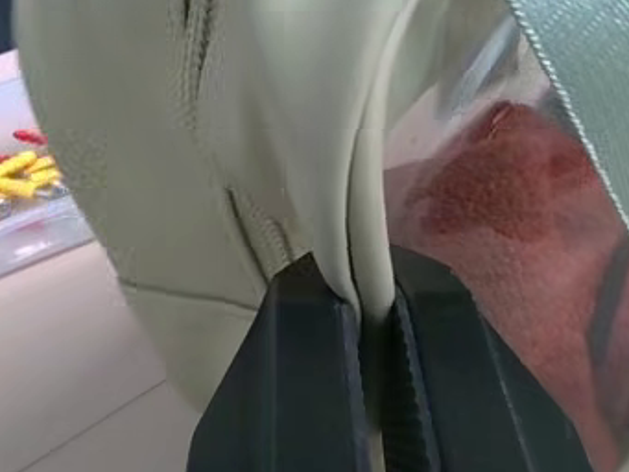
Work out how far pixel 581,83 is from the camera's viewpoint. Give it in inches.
3.7 in
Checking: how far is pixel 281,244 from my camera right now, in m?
0.112 m
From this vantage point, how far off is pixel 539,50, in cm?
9.3 cm
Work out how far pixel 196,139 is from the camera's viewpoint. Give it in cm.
11.4 cm
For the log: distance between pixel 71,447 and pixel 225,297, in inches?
5.2 in
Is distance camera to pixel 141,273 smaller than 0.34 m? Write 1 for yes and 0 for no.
1
